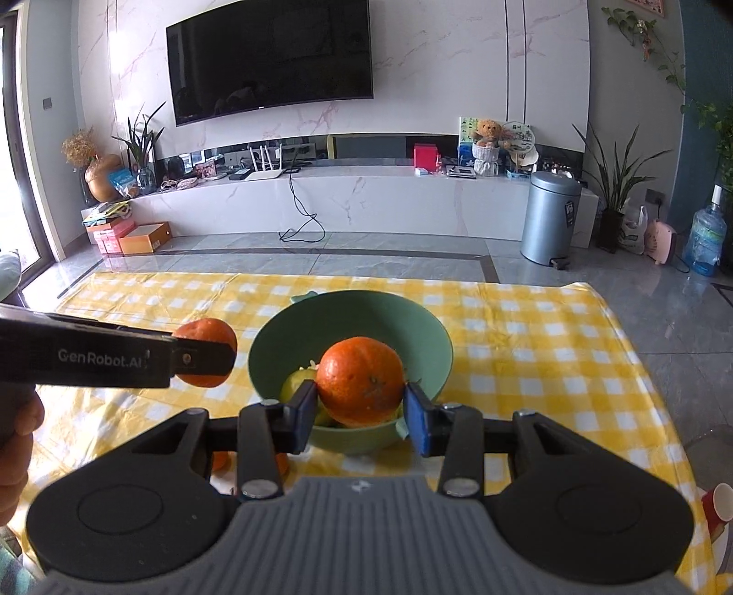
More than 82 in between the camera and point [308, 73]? No.
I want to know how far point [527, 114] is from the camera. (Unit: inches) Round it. 58
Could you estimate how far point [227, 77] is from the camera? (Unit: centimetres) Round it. 149
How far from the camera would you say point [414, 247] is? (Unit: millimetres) 1615
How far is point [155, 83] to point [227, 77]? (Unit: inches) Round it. 25
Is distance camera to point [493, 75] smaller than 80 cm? No.
